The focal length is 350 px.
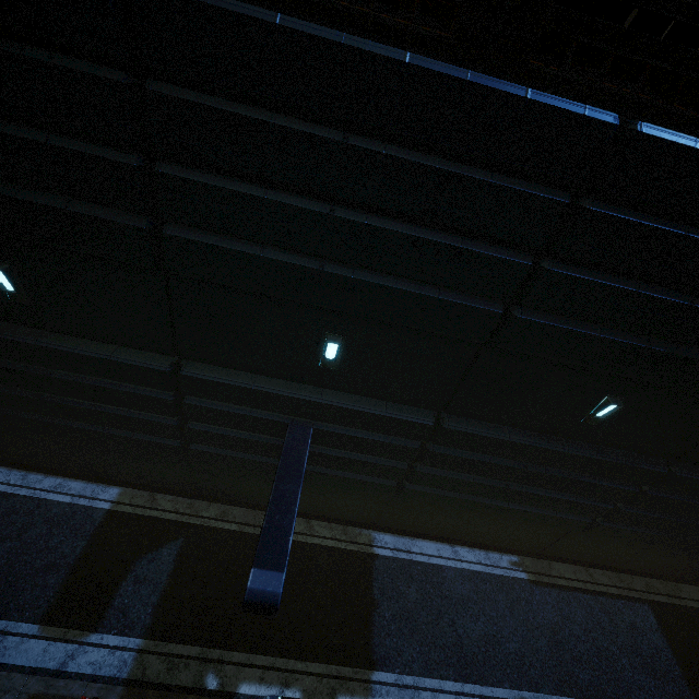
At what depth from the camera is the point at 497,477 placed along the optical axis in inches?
362

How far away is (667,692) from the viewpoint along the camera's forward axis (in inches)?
399

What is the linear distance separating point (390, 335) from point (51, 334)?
7158 millimetres

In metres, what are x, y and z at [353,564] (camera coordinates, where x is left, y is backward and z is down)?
(-0.12, -10.85, 6.66)

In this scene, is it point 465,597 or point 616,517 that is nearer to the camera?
point 616,517

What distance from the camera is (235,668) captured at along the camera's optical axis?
8.52 metres

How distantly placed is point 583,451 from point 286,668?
9060 mm

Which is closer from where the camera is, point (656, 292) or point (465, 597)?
point (656, 292)

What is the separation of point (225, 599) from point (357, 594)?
12.2ft

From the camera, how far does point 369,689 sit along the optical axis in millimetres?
8773

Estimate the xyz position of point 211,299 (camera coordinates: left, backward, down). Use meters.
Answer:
(2.58, -6.52, -0.93)

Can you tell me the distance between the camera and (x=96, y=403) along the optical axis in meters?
8.56

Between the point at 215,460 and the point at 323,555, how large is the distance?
15.1 ft

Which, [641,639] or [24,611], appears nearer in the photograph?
[24,611]

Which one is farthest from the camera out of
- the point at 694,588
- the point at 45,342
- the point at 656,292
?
the point at 694,588

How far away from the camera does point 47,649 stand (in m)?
8.08

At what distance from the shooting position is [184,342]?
7.23 metres

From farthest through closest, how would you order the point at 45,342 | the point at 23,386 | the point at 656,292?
the point at 23,386
the point at 45,342
the point at 656,292

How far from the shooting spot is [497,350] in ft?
22.3

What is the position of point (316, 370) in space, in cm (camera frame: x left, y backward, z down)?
(71, -749, 46)

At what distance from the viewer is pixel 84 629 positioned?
8453 mm

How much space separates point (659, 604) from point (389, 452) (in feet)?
39.0

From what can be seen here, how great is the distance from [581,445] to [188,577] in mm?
10917
